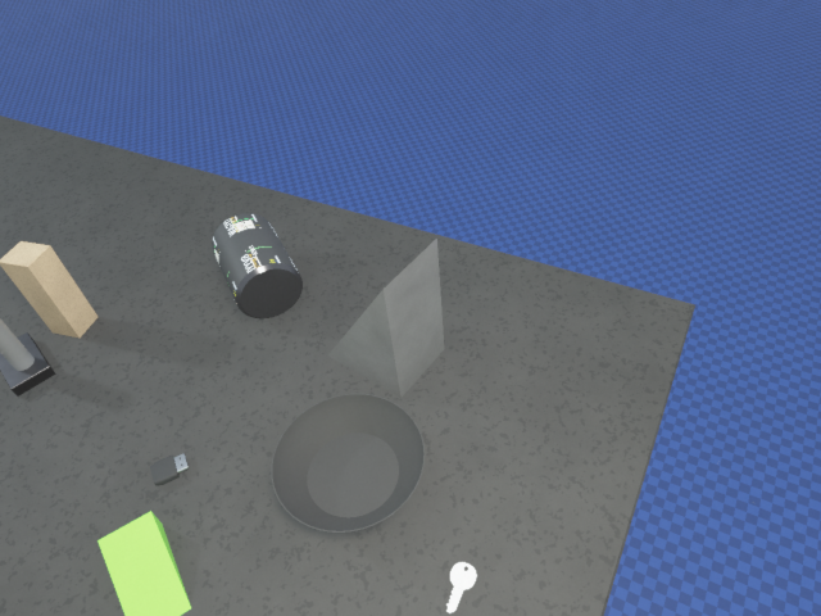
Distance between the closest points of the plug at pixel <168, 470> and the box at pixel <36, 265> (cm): 21.6 cm
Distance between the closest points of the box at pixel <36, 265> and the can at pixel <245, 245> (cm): 14.7 cm
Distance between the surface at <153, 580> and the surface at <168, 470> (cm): 9.8 cm
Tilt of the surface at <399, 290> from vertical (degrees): 0°
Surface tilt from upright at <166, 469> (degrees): 89°
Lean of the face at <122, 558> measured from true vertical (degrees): 74°
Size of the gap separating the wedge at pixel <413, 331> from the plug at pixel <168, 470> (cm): 16.5 cm
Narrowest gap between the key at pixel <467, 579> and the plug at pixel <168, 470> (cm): 25.2 cm
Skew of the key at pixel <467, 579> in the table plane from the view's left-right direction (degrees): 64°
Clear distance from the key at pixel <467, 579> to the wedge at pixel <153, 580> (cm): 19.6 cm
